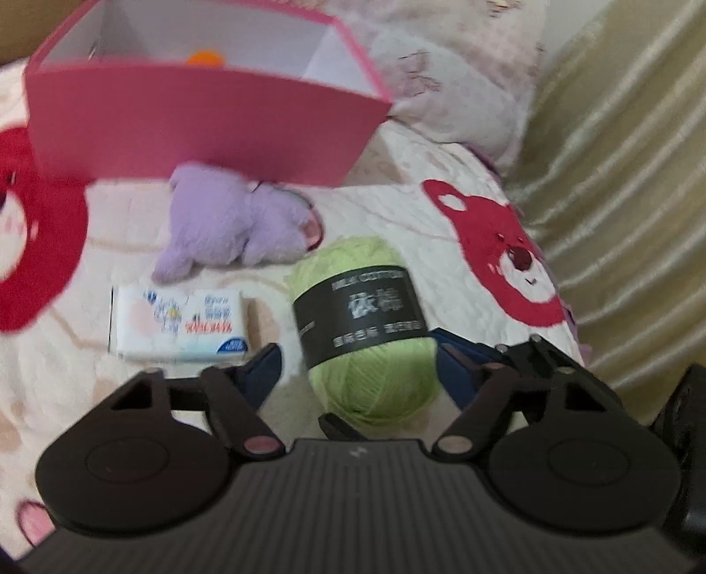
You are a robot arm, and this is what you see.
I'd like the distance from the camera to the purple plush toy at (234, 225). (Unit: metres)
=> around 0.205m
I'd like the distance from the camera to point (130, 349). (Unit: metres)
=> around 0.144m
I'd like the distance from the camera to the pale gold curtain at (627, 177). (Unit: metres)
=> around 0.514m
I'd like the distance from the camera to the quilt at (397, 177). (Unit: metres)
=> around 0.371m
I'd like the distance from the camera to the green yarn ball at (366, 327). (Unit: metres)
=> around 0.163m
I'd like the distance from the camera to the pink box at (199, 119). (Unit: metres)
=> around 0.194m
